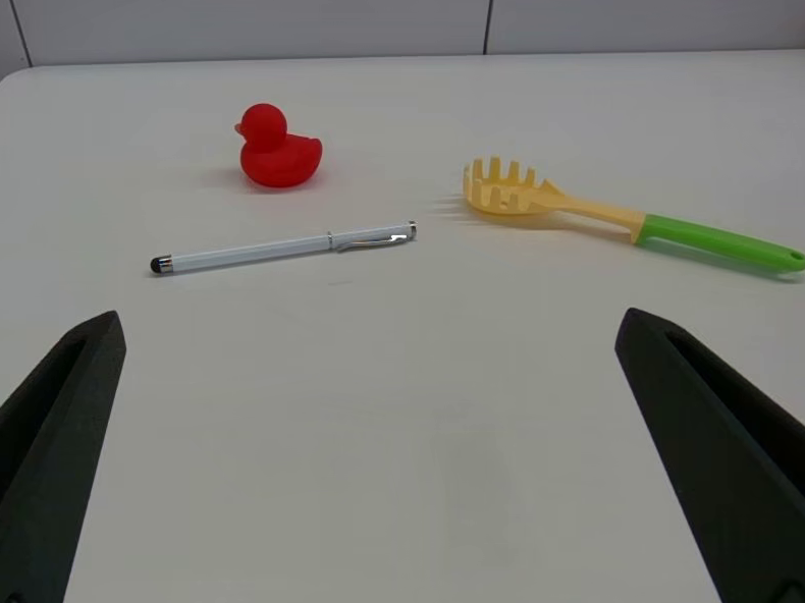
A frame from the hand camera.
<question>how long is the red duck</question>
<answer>Around 5.2 centimeters, longest side.</answer>
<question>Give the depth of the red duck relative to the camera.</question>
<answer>Roughly 39.1 centimeters from the viewpoint.</answer>
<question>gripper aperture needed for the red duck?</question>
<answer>3.6 centimeters, roughly.</answer>
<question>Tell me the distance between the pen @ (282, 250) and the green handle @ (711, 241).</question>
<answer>roughly 21.6 centimeters</answer>
